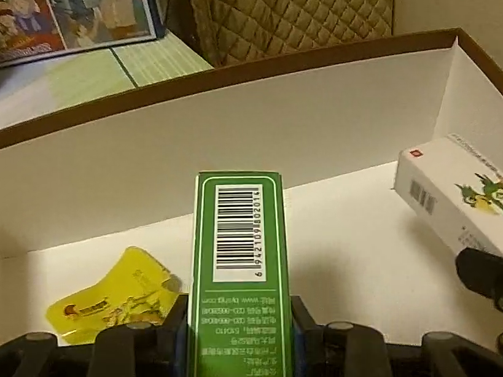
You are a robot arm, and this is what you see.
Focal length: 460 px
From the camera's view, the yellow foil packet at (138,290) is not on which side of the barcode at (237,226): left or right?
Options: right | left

right

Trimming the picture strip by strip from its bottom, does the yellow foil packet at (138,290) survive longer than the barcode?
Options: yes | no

no

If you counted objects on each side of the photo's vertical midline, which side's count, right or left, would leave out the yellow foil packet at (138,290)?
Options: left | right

right

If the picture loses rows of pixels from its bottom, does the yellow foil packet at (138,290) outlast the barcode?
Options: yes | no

no

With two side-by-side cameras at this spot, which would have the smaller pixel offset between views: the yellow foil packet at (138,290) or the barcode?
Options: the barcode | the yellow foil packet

the yellow foil packet

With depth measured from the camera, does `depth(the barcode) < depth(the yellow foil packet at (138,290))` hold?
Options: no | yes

yes

